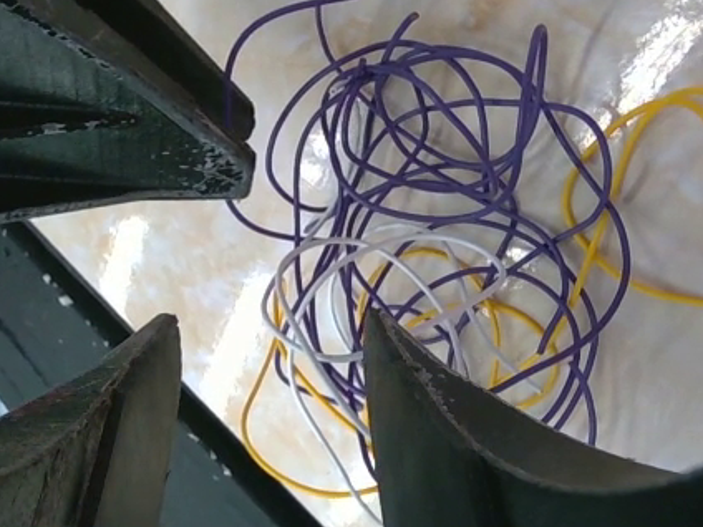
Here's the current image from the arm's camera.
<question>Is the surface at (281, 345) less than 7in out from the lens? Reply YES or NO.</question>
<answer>NO.</answer>
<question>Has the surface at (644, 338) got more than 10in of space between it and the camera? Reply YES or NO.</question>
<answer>NO.</answer>
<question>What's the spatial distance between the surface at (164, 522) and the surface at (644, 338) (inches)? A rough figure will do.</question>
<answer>Around 10in.</answer>
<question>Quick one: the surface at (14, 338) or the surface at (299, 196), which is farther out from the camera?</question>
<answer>The surface at (14, 338).</answer>
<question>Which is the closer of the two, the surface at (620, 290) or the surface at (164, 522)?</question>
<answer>The surface at (620, 290).</answer>
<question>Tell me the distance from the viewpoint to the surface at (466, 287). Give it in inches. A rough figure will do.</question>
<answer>Around 9in.</answer>
